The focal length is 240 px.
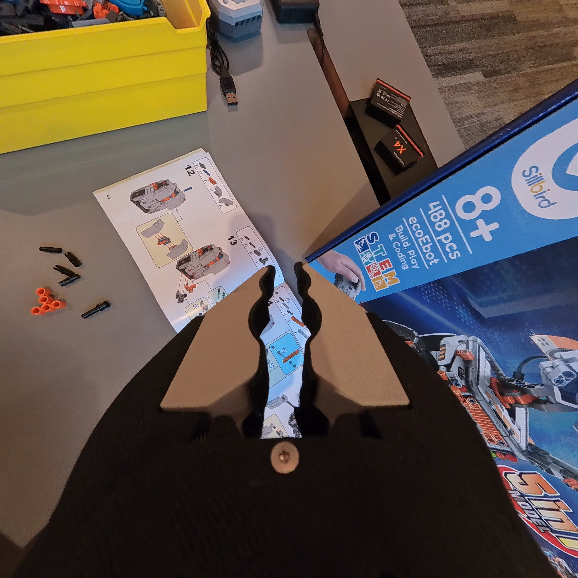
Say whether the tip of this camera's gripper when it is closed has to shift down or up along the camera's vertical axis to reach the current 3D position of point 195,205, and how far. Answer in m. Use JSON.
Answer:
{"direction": "up", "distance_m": 0.080}

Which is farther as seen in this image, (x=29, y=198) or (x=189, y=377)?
(x=29, y=198)

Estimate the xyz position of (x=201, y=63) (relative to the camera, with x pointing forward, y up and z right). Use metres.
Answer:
(0.231, 0.215, -0.083)

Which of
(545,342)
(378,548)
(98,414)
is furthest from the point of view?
(98,414)

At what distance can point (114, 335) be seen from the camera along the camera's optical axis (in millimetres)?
239

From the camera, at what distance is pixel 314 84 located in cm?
32.9

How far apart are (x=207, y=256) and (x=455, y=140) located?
0.405 m

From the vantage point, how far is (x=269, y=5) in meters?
0.332

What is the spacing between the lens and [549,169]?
0.120 m

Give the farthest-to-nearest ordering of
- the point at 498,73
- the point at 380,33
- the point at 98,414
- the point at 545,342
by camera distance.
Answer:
the point at 498,73
the point at 380,33
the point at 98,414
the point at 545,342

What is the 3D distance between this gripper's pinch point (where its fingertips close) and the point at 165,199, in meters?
0.195

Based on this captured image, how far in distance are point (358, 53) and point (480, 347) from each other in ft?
1.396

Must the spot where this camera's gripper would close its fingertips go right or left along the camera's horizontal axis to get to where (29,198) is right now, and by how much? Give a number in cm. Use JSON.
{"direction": "left", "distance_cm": 25.5}

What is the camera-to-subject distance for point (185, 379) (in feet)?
0.232

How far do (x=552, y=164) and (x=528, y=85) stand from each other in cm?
228.9

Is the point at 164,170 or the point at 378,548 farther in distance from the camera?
the point at 164,170

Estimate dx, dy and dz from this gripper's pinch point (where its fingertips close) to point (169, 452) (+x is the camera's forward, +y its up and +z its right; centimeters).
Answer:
(-10.2, -4.8, -2.4)

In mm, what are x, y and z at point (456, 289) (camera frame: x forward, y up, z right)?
(166, 0, 115)

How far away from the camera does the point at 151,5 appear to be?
0.914 ft

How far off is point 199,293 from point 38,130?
214mm

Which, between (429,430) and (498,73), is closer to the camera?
(429,430)

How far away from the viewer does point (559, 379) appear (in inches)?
5.51

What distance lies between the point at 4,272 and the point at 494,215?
396mm

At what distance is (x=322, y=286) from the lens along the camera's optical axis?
11.3cm

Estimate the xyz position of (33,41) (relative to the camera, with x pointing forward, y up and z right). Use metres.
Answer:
(0.167, 0.170, -0.175)

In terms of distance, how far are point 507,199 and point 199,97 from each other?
0.304 m

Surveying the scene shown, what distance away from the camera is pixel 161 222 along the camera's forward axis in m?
0.261
